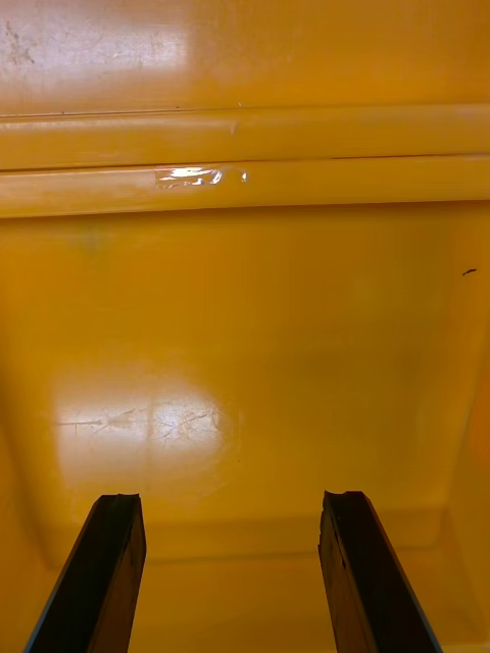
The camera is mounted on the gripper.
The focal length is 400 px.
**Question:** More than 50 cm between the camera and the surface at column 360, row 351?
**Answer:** No.

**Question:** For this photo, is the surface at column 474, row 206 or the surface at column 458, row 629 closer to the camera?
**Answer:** surface at column 474, row 206

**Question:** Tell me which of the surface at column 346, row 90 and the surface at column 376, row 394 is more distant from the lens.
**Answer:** surface at column 376, row 394

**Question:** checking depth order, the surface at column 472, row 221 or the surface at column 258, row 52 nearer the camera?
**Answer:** surface at column 258, row 52

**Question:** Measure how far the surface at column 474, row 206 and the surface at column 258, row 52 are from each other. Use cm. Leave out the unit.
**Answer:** 13.2

